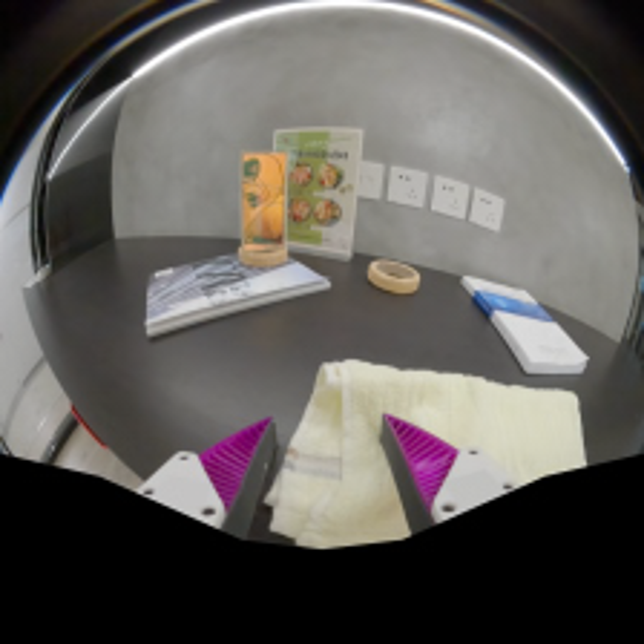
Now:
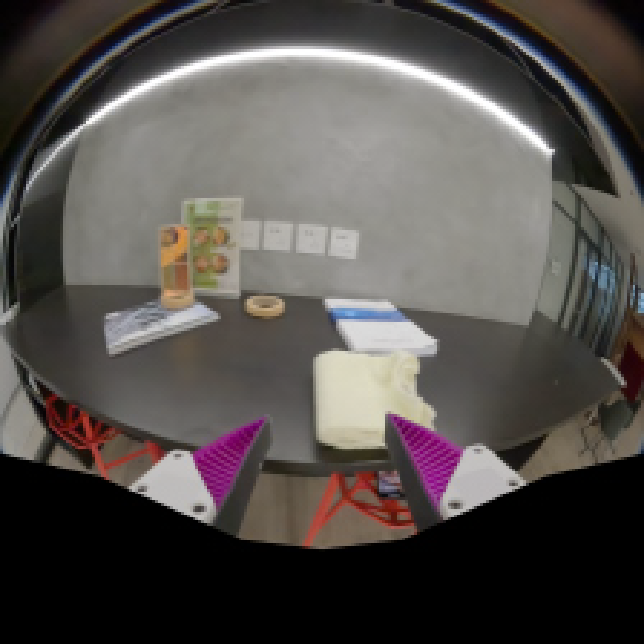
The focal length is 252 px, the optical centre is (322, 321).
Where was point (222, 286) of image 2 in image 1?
[328, 242]
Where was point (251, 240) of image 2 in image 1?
[371, 186]
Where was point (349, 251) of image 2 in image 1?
[493, 221]
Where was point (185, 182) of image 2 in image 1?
[276, 112]
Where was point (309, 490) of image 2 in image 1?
hidden
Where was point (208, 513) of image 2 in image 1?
on the gripper
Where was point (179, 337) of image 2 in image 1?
[267, 313]
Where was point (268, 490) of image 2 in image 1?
hidden
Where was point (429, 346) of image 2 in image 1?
[581, 363]
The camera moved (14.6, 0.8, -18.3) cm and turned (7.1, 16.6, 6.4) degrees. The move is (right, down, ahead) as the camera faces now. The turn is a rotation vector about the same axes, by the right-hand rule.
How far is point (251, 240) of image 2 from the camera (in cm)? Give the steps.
Same point in image 1: (371, 186)
Lens distortion: too large to triangulate
Depth by eye ≈ 74.1 cm
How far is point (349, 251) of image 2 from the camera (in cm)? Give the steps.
Same point in image 1: (493, 221)
Lens distortion: too large to triangulate
Depth by eye ≈ 76.7 cm
